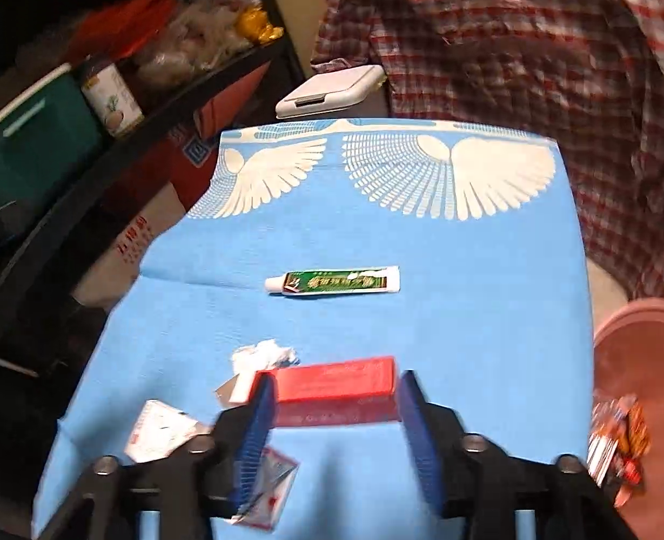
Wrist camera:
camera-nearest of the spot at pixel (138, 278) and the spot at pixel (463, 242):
spot at pixel (463, 242)
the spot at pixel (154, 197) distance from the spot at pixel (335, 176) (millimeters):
341
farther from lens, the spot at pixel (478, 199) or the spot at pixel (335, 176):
spot at pixel (335, 176)
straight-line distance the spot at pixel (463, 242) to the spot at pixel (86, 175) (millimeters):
468
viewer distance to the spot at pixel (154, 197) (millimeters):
521
